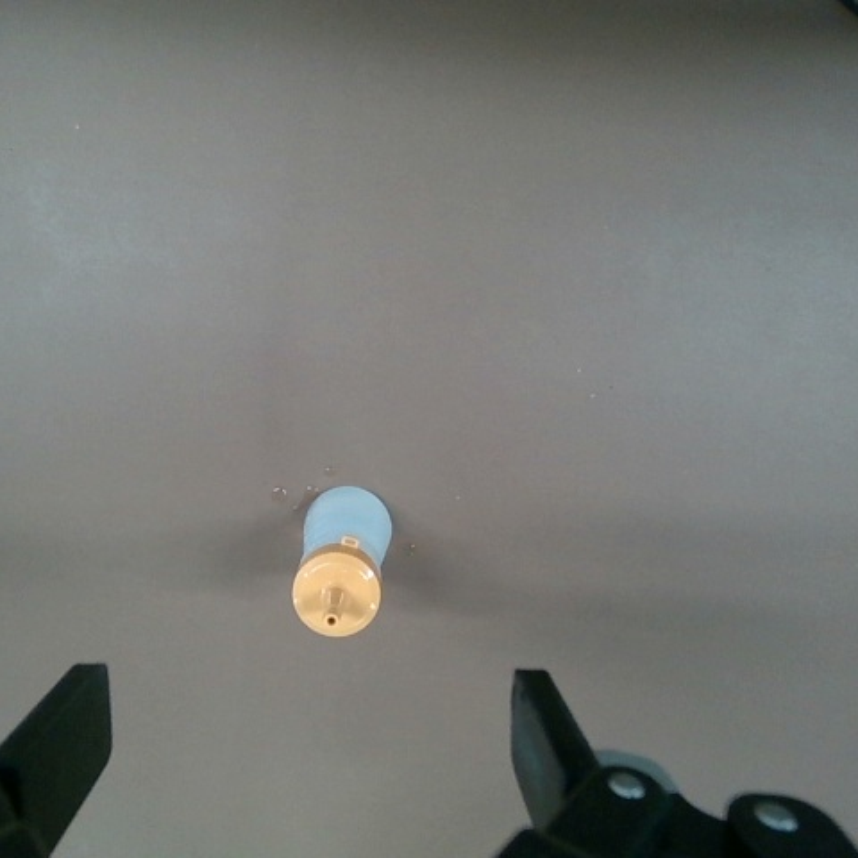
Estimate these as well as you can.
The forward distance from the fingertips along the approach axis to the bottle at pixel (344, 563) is 244 mm.
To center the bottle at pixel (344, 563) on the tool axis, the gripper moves 2 mm to the right and 47 mm down.
